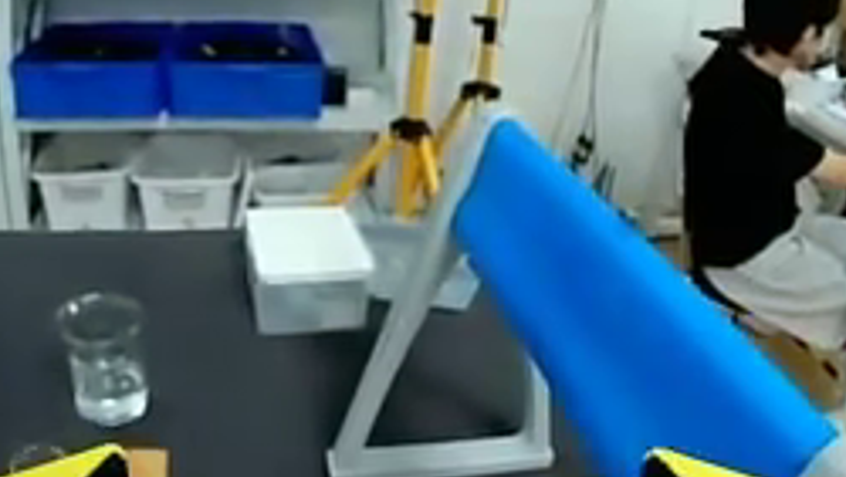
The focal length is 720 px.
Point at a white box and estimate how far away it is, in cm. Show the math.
Position in the image: (309, 265)
Edges: (248, 268), (373, 268)
Apparent span = 373 - 248 = 125 px
True span ~ 11.0 cm
Depth = focal length * true span / apparent span = 720 * 11.0 / 125 = 63.4 cm
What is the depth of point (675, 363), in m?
0.208
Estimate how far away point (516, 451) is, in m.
0.499
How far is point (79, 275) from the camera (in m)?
0.685
